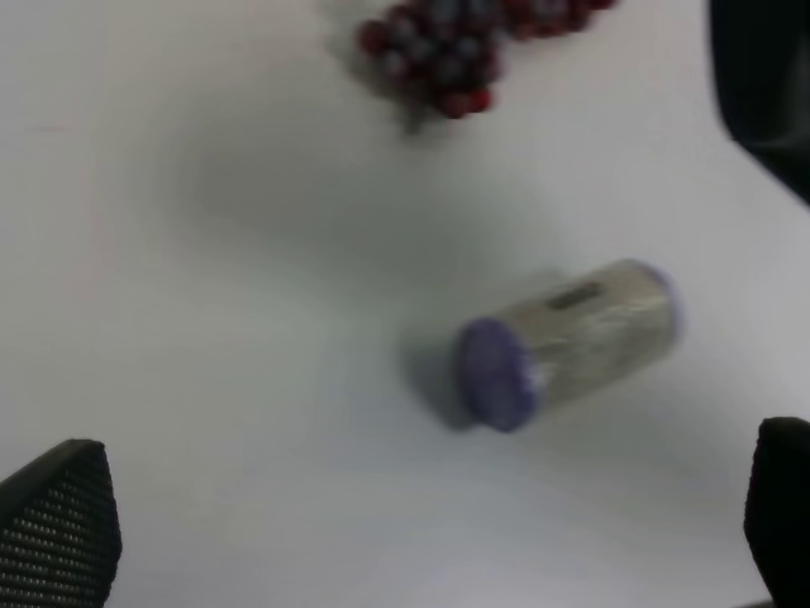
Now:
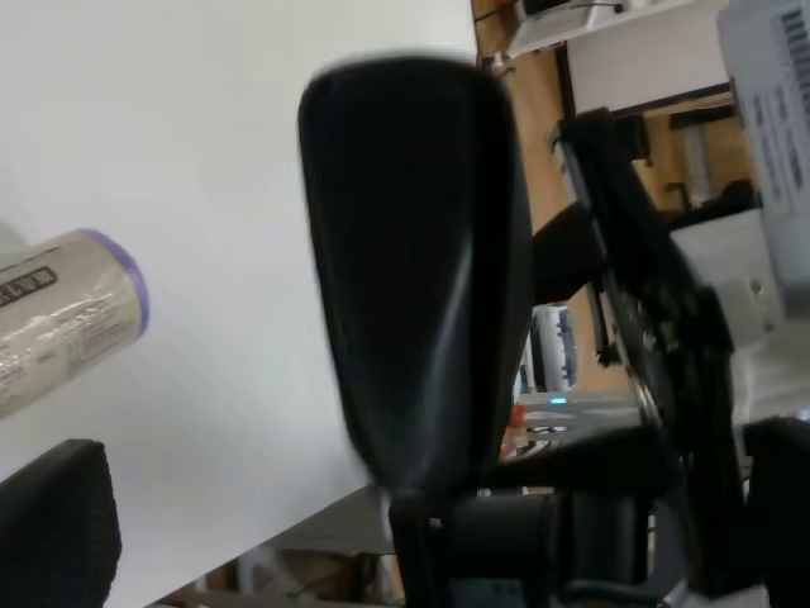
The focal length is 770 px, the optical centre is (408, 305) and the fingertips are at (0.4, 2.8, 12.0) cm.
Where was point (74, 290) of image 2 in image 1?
[615, 297]
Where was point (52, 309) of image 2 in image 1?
[599, 310]
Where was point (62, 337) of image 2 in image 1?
[610, 333]
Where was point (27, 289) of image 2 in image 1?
[579, 297]
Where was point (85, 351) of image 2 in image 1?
[629, 348]
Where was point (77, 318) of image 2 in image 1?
[621, 319]
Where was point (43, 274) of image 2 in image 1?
[592, 287]
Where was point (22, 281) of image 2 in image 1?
[576, 292]
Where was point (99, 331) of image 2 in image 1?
[640, 332]
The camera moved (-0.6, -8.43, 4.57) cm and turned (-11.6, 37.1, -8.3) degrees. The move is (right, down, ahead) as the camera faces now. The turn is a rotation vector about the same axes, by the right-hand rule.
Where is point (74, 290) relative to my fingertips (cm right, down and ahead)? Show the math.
Same point in image 1: (615, 297)
Lens distortion: small
Without the rotation = (615, 297) rotated by (11.6, -37.1, 8.3) degrees = (107, 123)
Parallax in y = 123 - 290 = -167 px
Pixels from centre = 123 - 305 = -182 px
Depth = (focal length · move down - pixels from centre · move ahead) / parallax = (770 · (-8.43) - (-182) · 4.57) / (-167) = (-6491.1 - (-831.74)) / (-167) = -5659.36 / (-167) = 33.9 cm
Right of the camera = (x - centre x) · depth / focal length = (74 - 408) · 33.9 / 770 = -14.7 cm
Down from the camera = (y - centre y) · depth / focal length = (290 - 305) · 33.9 / 770 = -0.7 cm
Offset = (right, down, depth) - fingertips = (-14.7, -0.7, 33.9) - (0.4, 2.8, 12.0) = (-15.1, -3.5, 21.9) cm
Is that point where the fingertips would close? no
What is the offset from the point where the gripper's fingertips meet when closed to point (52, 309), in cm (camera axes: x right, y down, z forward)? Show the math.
Same point in image 1: (599, 310)
Lens distortion: small
Without the rotation = (599, 310) rotated by (11.6, -37.1, 8.3) degrees = (87, 133)
Parallax in y = 133 - 309 = -176 px
Pixels from centre = 133 - 305 = -172 px
Depth = (focal length · move down - pixels from centre · move ahead) / parallax = (770 · (-8.43) - (-172) · 4.57) / (-176) = (-6491.1 - (-786.04)) / (-176) = -5705.06 / (-176) = 32.4 cm
Right of the camera ≈ -14.8 cm
Down from the camera ≈ 0.2 cm
Offset = (right, down, depth) - fingertips = (-14.8, 0.2, 32.4) - (0.4, 2.8, 12.0) = (-15.2, -2.6, 20.4) cm
Is that point where the fingertips would close? no
